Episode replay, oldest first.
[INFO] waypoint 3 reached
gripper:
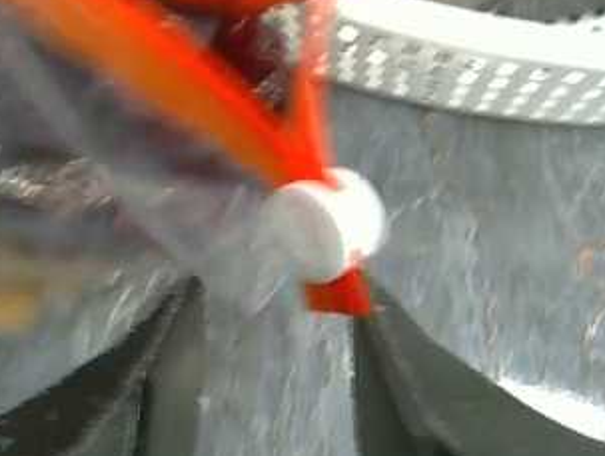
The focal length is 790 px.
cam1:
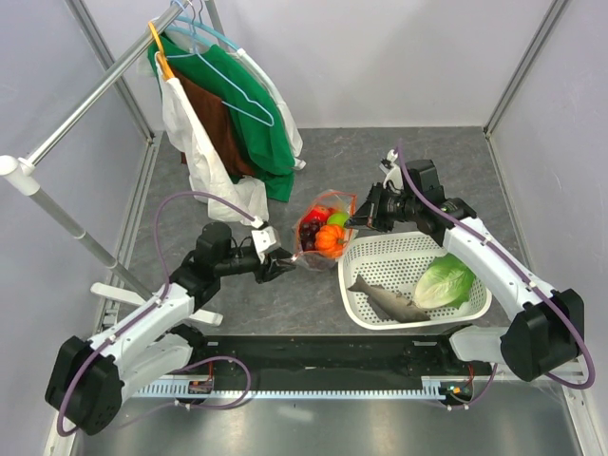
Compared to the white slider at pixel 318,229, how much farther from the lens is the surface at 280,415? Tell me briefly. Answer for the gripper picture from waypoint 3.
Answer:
Estimated 167mm.
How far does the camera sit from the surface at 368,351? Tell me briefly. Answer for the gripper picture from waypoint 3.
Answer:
Depth: 133mm.
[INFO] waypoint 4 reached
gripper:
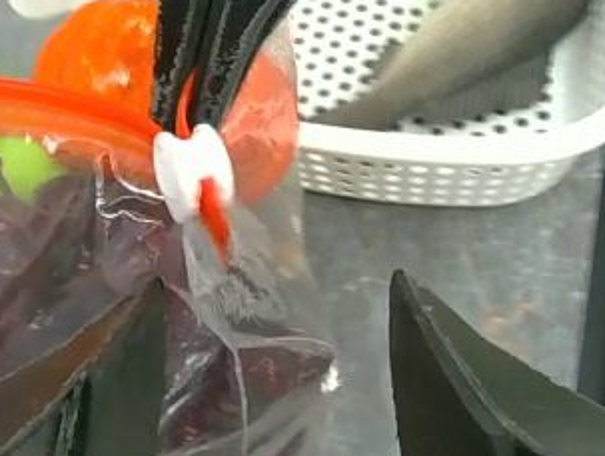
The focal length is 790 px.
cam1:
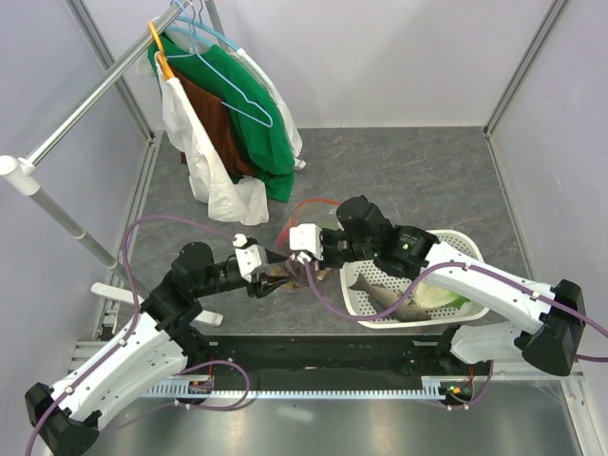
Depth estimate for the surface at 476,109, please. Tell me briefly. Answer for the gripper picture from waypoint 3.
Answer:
Somewhere near 317mm.
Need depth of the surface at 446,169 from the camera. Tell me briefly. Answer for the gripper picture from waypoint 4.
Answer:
About 338mm from the camera.
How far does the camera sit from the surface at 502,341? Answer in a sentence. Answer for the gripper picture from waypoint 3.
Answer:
The depth is 294mm.
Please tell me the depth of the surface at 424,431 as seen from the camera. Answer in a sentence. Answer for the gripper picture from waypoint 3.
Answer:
The camera is 83mm from the surface at 424,431.
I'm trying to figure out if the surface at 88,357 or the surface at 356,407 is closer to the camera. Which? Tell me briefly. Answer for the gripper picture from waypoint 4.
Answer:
Going with the surface at 88,357.
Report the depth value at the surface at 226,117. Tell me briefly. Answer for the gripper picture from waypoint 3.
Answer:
Depth: 112mm.
